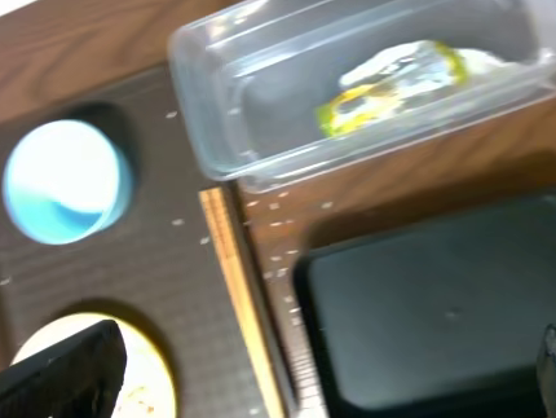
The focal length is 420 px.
The breadth of the light blue bowl is about 0.125 m.
